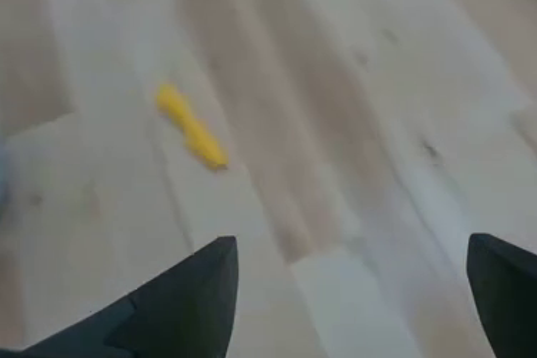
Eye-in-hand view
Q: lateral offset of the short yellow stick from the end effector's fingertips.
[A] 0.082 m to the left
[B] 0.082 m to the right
A
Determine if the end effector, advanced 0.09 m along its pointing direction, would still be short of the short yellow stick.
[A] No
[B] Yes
B
